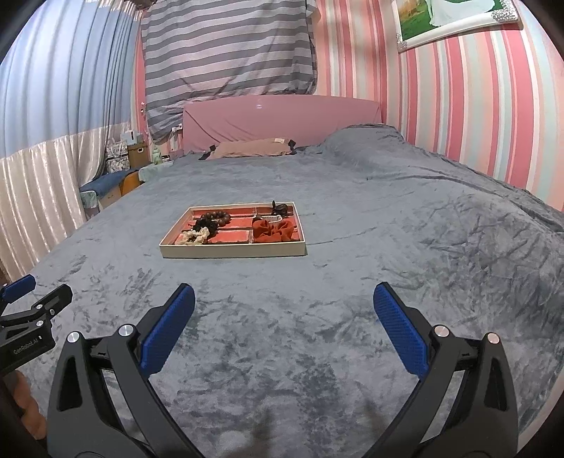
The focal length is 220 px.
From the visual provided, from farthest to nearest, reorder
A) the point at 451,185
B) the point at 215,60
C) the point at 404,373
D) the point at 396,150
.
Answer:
1. the point at 215,60
2. the point at 396,150
3. the point at 451,185
4. the point at 404,373

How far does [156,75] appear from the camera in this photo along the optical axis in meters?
1.573

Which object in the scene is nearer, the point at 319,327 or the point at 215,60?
the point at 319,327

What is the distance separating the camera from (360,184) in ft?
2.973

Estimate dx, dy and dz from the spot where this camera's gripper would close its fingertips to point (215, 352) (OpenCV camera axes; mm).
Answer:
(-92, 139, 121)

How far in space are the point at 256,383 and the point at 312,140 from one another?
1999 mm

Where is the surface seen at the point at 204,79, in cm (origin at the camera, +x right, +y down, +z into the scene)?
(-75.4, -140.9, 167.4)

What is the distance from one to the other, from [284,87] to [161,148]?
145.9 cm

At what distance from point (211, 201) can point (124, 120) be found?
7.074 feet

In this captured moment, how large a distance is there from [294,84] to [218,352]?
2171 millimetres

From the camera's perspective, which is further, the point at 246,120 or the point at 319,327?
the point at 246,120

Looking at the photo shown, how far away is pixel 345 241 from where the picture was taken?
50.7 cm

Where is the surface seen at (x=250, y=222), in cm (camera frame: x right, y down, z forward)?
(-8.9, -0.5, 61.8)

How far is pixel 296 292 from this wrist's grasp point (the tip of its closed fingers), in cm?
24.9

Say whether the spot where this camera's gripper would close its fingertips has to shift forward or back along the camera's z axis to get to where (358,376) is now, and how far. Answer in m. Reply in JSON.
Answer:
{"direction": "forward", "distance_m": 0.088}

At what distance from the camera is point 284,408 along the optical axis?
0.594 feet

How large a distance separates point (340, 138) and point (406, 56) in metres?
1.015

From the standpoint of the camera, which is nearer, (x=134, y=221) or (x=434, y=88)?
(x=134, y=221)

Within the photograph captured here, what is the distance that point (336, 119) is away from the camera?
1868 millimetres

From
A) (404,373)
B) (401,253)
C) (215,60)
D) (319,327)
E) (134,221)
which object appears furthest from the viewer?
(215,60)

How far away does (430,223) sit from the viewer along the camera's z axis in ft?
1.588

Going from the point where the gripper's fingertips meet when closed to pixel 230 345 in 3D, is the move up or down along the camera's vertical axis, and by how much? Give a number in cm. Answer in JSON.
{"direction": "down", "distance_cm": 13.3}

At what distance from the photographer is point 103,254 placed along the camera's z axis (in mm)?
443

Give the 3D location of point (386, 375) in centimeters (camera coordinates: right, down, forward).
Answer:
(13.6, 19.7, 21.0)

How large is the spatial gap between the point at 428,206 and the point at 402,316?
1.982 ft

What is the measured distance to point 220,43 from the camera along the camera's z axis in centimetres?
148.7

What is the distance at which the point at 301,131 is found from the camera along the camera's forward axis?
75.08 inches
